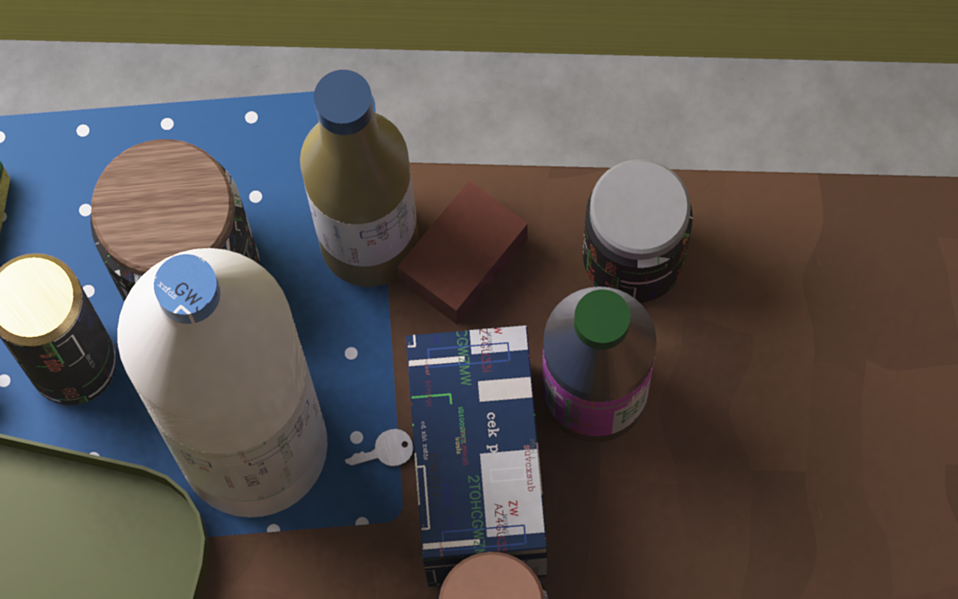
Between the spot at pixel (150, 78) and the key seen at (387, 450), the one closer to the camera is the key seen at (387, 450).
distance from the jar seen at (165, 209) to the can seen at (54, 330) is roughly 0.1 m
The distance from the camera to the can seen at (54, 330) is 1.4 m.
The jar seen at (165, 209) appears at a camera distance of 1.4 m.
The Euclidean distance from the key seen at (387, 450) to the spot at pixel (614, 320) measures 0.2 m.
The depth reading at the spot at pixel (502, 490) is 1.4 m.
